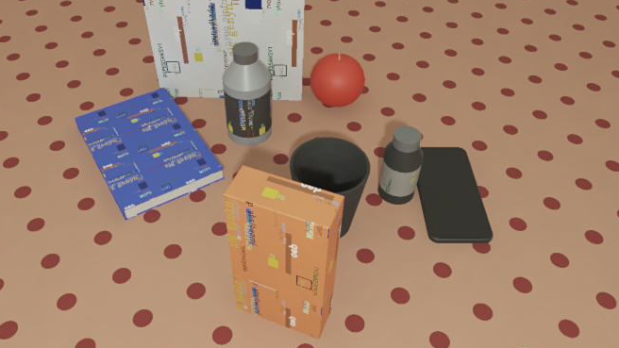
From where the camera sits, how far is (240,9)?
0.698 metres

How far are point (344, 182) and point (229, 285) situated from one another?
172 mm

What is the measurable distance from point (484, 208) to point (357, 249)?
0.161 meters

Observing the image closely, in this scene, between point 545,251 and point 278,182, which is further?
point 545,251

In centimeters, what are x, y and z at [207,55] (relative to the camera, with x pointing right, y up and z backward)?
(-13.8, 16.0, -74.8)

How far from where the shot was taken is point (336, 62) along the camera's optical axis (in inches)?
29.62

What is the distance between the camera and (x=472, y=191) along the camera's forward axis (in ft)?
2.240

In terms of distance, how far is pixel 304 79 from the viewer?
838 millimetres

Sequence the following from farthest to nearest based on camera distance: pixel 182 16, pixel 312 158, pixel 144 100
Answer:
pixel 144 100
pixel 182 16
pixel 312 158

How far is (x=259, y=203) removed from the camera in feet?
1.446

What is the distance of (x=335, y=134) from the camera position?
2.485 ft

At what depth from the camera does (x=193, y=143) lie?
712 mm

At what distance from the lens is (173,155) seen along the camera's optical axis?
0.697 metres

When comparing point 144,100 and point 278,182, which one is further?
point 144,100

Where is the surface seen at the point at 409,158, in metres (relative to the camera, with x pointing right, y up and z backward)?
(0.111, 0.017, -0.626)

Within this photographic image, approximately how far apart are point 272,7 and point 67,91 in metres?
0.335

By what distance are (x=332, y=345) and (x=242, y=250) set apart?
14.0cm

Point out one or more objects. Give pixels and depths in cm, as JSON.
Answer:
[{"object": "bottle", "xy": [401, 166], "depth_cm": 62.9}, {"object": "book", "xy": [147, 152], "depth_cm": 69.9}, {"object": "box", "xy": [283, 248], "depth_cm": 46.7}]
